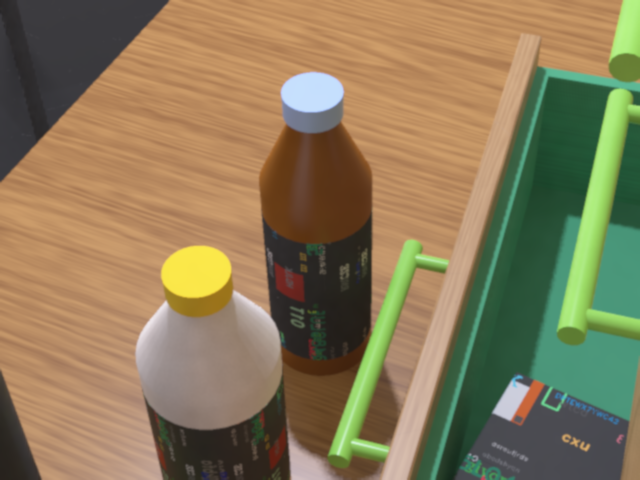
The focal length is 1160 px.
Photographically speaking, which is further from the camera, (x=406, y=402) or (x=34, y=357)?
(x=34, y=357)

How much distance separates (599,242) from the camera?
0.465 m

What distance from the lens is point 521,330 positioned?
0.673 meters

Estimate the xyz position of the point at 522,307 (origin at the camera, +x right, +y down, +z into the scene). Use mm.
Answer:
(120, 40, 685)

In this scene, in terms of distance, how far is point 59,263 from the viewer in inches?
29.09

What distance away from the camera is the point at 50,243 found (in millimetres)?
751

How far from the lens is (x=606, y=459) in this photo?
0.533 m

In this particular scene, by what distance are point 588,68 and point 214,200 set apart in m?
0.302

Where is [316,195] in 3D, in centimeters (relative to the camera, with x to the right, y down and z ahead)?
(-0.2, -2.2, 57.3)

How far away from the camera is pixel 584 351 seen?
2.171ft

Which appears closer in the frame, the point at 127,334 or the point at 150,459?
the point at 150,459

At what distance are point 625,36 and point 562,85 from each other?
1.151ft

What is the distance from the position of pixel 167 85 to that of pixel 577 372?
0.383m

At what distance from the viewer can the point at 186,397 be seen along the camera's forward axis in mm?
511

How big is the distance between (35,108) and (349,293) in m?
1.454

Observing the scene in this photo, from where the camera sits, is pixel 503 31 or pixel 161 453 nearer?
pixel 161 453

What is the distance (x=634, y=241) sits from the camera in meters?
0.720
